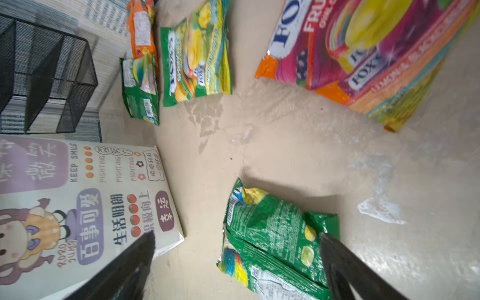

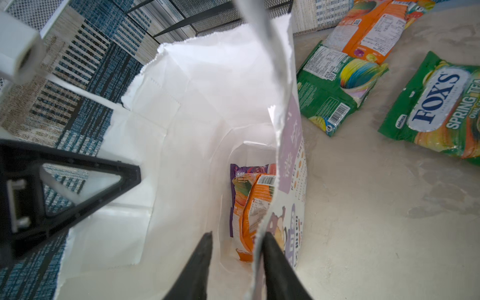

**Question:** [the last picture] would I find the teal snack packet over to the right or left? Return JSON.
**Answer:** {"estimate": "right"}

